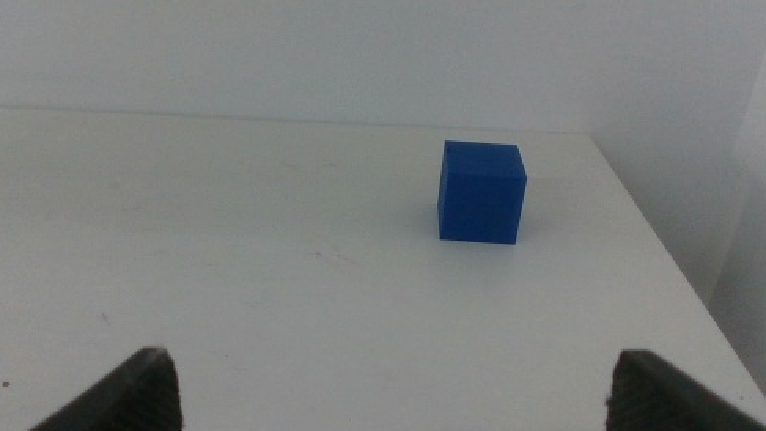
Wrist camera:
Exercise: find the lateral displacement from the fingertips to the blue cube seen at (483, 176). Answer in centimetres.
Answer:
Right 7.1 cm.
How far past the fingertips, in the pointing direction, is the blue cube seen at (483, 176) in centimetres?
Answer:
32.6 cm.
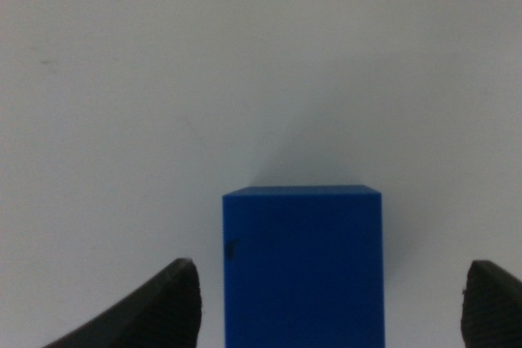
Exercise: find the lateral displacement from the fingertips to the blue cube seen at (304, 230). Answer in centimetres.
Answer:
Left 0.7 cm.
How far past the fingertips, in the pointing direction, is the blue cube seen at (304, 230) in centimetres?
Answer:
1.9 cm.
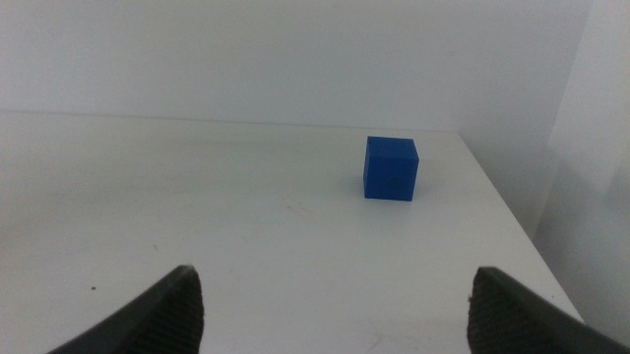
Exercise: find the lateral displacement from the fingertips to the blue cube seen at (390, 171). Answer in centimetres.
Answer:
Right 7.1 cm.
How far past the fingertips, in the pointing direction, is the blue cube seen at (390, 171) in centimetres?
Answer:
32.9 cm.
